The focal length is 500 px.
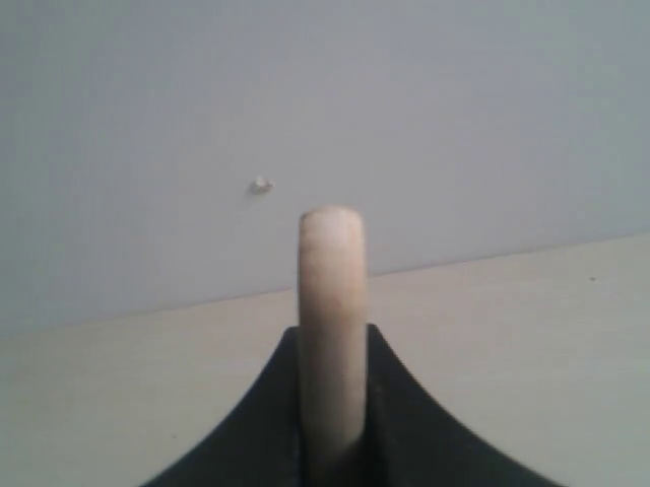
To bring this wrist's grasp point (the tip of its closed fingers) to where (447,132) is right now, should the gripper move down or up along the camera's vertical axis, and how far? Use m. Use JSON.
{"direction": "up", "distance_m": 0.115}

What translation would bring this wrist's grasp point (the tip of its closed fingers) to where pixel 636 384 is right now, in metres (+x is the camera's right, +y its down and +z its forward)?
(0.191, 0.065, 0.191)

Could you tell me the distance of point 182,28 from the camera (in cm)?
44.8

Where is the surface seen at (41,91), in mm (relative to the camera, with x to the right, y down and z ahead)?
(-279, -131, 500)

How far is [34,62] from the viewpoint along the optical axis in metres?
0.49

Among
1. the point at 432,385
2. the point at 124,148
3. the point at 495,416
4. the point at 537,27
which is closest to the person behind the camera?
the point at 495,416

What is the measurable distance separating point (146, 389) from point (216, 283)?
141 mm

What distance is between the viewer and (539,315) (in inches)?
15.56

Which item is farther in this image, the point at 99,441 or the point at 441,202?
the point at 441,202

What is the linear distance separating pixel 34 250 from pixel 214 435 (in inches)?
23.90

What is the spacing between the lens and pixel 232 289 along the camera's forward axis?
1.857ft

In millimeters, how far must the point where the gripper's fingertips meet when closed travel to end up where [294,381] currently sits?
31

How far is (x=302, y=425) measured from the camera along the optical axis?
0.09 m

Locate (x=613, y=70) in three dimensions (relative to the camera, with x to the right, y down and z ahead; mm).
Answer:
(230, -122, 400)

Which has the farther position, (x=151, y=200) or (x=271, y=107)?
(x=151, y=200)

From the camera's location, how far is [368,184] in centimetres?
48.3

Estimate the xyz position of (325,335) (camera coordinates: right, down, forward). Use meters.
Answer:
(0.000, 0.017, 0.079)

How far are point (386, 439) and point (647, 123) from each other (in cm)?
44.1

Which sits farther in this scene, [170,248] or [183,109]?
[170,248]

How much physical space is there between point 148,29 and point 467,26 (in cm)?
27.7

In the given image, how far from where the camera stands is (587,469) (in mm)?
270

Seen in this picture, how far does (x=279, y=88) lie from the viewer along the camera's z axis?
1.498 ft

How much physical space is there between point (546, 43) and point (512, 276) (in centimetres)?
19.8

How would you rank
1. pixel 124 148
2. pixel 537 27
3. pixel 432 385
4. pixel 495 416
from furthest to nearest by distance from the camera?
pixel 124 148, pixel 537 27, pixel 432 385, pixel 495 416

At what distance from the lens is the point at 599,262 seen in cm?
43.6

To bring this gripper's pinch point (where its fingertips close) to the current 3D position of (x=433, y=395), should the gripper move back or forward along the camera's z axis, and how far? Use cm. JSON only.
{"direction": "forward", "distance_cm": 23.2}

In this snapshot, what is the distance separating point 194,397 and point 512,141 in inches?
13.86
